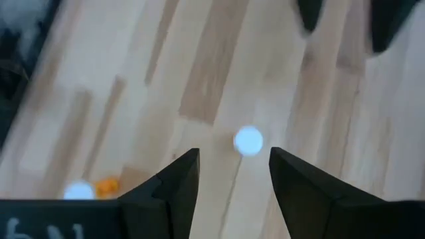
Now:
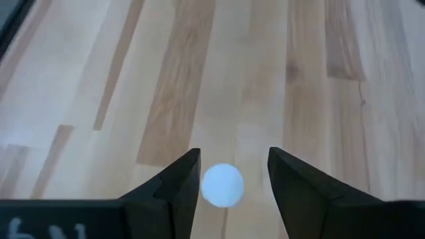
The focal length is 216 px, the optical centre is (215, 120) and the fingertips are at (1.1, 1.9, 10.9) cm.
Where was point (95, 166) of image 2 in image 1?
[146, 112]
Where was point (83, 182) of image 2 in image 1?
[134, 127]
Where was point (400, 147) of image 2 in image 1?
[373, 133]
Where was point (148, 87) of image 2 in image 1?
[189, 55]
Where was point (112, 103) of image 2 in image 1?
[159, 63]
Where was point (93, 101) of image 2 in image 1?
[143, 59]
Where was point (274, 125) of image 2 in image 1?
[285, 101]
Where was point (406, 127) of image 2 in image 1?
[383, 121]
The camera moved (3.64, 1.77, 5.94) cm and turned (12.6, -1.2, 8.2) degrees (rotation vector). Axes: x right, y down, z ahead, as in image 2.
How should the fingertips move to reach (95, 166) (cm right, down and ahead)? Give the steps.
Match in image 1: (146, 112)
Lens distortion: small
Without the rotation = (146, 112) rotated by (-12.6, 1.2, -8.2) degrees = (153, 170)
Shift in x = 153 − 95 = 58 px
Pixels from centre = 153 − 215 = -62 px
Depth = (focal length × move right − pixels from centre × move ahead) ÷ shift = (216 × 3.64 − (-62) × 5.94) ÷ 58 = (786.24 − (-368.28)) ÷ 58 = 1154.52 ÷ 58 = 19.9 cm
Right of the camera = (x − centre x) × depth ÷ focal length = (95 − 215) × 19.9 ÷ 216 = -11.1 cm
Down from the camera = (y − centre y) × depth ÷ focal length = (166 − 120) × 19.9 ÷ 216 = 4.2 cm
Offset = (right, down, depth) − fingertips = (-11.1, 4.2, 19.9) − (1.1, 1.9, 10.9) = (-12.2, 2.3, 9.0) cm
Is that point where the fingertips would close? no
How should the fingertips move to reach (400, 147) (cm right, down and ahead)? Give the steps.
Match in image 1: (373, 133)
Lens distortion: small, but there's too little parallax to triangulate reliably
Depth ≈ 19.8 cm
Right of the camera = (x − centre x) × depth ÷ focal length = (400 − 215) × 19.8 ÷ 216 = 17.0 cm
Down from the camera = (y − centre y) × depth ÷ focal length = (147 − 120) × 19.8 ÷ 216 = 2.5 cm
Offset = (right, down, depth) − fingertips = (17.0, 2.5, 19.8) − (1.1, 1.9, 10.9) = (15.9, 0.6, 8.9) cm
Is that point where the fingertips would close? no
